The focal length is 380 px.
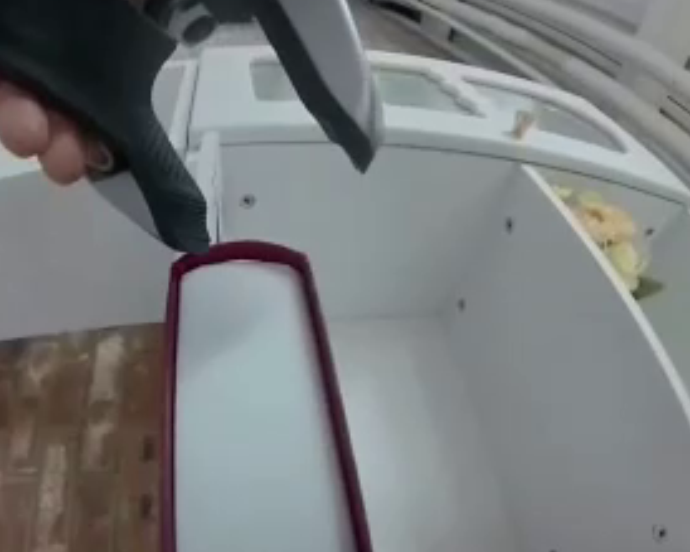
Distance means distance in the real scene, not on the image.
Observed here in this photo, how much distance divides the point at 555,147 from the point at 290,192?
0.29 metres

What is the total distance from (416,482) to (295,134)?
370 mm

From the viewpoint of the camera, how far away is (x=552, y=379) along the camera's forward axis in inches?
13.47

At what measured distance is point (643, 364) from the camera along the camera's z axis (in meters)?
0.25

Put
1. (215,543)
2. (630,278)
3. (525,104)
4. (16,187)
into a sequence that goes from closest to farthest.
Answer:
(215,543) → (16,187) → (630,278) → (525,104)

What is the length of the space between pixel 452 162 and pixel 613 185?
228 mm

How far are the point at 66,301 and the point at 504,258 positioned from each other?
0.50m

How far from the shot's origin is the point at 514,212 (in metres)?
0.41

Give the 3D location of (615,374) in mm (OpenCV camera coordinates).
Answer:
(220, 65, 275)

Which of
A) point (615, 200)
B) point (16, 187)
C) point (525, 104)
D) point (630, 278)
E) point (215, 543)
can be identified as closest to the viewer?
point (215, 543)

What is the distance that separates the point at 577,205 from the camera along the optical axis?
0.38 meters

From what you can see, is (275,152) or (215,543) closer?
(215,543)

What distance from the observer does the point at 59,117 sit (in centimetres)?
10.0

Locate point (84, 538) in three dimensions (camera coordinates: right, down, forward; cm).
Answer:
(-30.0, 28.3, 30.1)

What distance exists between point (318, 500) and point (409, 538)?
1.090ft

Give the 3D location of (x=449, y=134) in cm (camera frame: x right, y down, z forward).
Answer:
(9.8, -13.5, 37.1)

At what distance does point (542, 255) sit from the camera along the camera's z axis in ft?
1.21

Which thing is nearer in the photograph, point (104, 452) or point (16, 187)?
point (16, 187)

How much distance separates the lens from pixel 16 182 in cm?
28.1

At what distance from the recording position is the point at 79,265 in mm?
363

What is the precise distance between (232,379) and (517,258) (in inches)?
14.63

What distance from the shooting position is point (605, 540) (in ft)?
0.80

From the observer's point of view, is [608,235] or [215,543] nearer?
[215,543]
